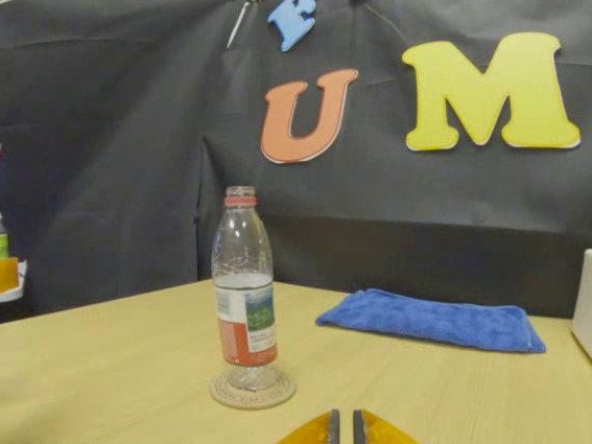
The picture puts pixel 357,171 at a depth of 74.9 cm.
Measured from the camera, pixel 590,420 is 16.1 cm away.
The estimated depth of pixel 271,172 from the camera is 92.4 cm.
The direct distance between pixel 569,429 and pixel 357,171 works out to 68.6 cm.
